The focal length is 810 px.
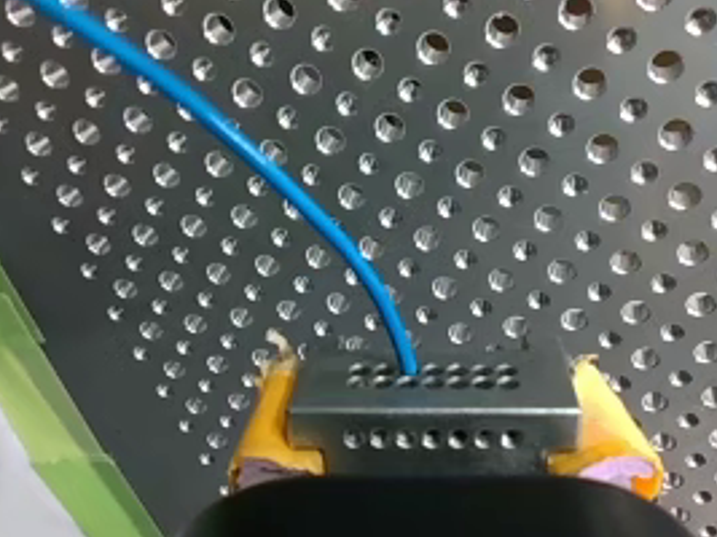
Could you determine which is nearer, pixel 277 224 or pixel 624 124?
pixel 624 124

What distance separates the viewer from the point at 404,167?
251mm

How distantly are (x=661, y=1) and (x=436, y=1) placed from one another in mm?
59

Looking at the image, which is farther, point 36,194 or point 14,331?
point 14,331

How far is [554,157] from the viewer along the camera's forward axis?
23.6 centimetres

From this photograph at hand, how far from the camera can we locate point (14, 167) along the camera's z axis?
29.1cm

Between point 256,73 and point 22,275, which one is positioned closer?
point 256,73

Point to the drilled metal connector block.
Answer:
(433,406)

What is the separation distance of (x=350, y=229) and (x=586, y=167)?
0.080m

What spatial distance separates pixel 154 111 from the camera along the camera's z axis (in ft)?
0.863

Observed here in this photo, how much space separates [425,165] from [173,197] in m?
0.089

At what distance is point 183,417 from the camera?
0.345 meters

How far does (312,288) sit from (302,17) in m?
0.096

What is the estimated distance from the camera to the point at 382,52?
0.232 m

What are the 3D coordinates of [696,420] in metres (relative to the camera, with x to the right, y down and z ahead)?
(0.121, 0.054, 0.282)

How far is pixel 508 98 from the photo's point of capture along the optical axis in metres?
0.232

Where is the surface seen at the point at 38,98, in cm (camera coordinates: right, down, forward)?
(-10.2, -5.5, 27.2)

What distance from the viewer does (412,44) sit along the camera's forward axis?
22.9 cm
